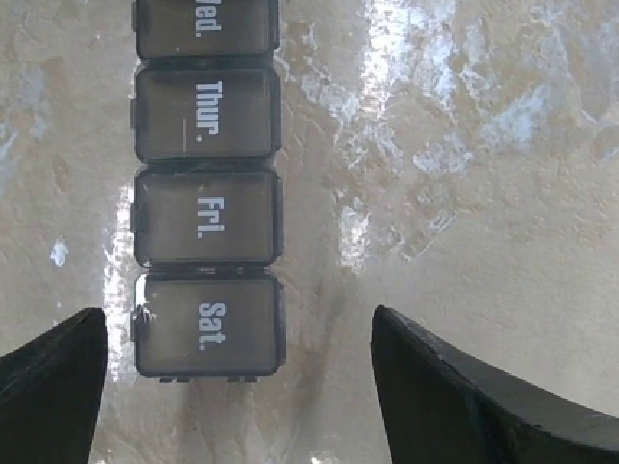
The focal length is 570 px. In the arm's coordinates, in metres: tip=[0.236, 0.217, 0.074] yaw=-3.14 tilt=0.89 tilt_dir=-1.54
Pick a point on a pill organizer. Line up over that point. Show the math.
Pill organizer: pixel (207, 222)
Going straight down, the gripper lands at: (238, 320)
Gap right in the image: about -0.008 m
Gap up in the image: about 0.025 m
Image right, in the arm's axes = (cos(yaw), sin(yaw)) = (cos(-3.14), sin(-3.14)) = (-1.000, -0.002)
Image up, in the arm's axes = (-sin(yaw), cos(yaw)) = (0.002, -1.000)
Move = gap right * image right + gap up * image up = -0.008 * (-1.000, -0.002) + 0.025 * (0.002, -1.000) = (0.008, -0.025) m
Goal = tip + move = (0.236, 0.217) + (0.008, -0.025) = (0.244, 0.192) m
Length of the move = sqrt(0.008^2 + (-0.025)^2) = 0.026 m
Lined up already (within 0.02 m)? 0.026 >= 0.02, so no
